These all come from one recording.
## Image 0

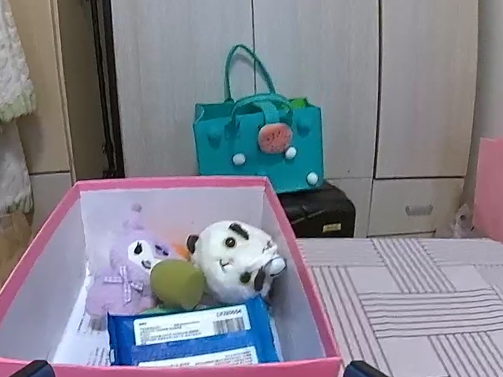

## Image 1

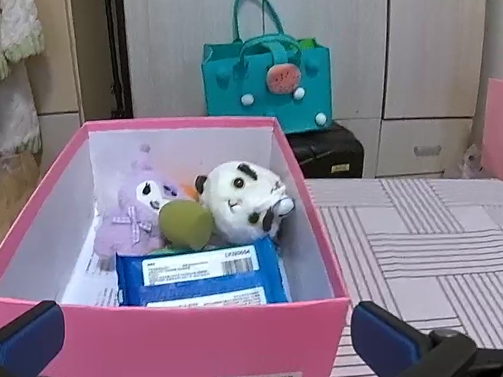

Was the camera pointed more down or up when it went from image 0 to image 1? Down
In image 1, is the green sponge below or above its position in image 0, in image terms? Above
